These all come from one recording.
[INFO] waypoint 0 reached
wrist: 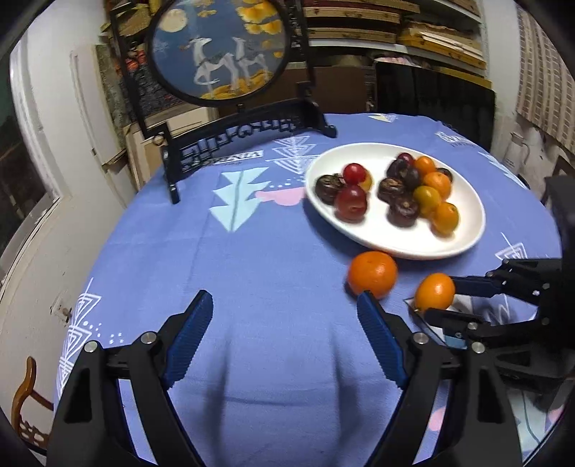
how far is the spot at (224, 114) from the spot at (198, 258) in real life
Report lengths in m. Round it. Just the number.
1.07

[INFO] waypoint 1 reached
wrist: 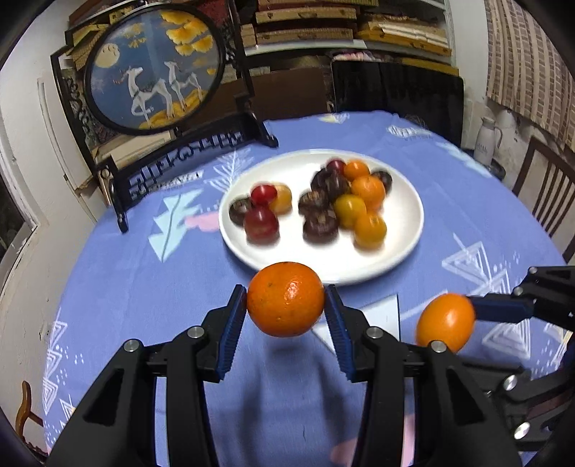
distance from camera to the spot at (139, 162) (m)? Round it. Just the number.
0.37

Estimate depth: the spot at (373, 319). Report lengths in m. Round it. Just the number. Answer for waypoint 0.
0.09

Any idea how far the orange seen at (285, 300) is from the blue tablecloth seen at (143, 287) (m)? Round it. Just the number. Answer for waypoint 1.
0.23

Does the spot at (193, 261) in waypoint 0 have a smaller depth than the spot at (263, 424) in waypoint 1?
No

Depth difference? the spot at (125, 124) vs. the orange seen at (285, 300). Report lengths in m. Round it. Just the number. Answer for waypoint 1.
0.20

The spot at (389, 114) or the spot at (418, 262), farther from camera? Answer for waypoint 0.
spot at (389, 114)

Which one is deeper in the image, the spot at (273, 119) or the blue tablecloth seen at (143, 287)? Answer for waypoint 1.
spot at (273, 119)

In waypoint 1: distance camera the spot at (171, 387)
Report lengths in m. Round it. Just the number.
0.05

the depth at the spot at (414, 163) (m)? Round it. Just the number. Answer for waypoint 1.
0.35

